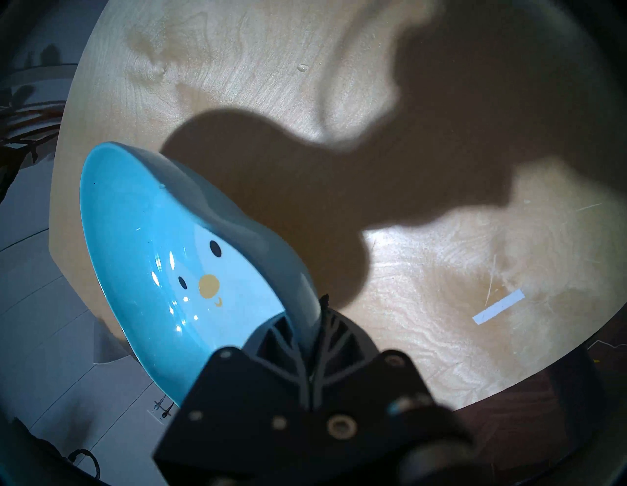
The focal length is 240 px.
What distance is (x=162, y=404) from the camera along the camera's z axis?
162.2cm

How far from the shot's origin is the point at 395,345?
216 mm

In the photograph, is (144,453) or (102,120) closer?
(102,120)

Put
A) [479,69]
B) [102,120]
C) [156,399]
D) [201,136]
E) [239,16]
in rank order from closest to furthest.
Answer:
[479,69] < [239,16] < [201,136] < [102,120] < [156,399]

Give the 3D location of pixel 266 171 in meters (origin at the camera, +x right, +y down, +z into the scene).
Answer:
(-0.035, -0.058, 0.187)

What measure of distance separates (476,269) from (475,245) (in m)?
0.020

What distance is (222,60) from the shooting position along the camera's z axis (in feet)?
0.531

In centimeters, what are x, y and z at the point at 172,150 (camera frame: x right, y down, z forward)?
(-12.6, -8.6, 20.5)

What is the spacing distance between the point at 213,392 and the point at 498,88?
0.208 metres

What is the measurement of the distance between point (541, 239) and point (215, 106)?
0.877ft

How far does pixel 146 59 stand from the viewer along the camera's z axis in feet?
0.579

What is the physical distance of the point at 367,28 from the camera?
0.130m

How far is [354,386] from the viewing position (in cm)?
6.3

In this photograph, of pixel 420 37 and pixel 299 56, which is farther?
pixel 299 56

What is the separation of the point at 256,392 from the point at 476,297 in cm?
18.7

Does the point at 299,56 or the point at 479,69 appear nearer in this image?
the point at 479,69

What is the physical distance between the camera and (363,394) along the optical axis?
0.060 m

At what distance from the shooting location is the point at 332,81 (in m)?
0.149

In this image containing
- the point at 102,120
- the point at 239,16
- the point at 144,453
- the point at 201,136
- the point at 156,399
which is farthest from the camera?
the point at 156,399

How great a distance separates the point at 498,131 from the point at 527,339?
0.177m

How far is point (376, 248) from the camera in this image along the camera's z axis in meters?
0.186

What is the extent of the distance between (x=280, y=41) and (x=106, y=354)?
7.310 feet

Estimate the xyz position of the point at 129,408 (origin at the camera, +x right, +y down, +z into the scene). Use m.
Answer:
(-1.332, 1.217, 1.435)
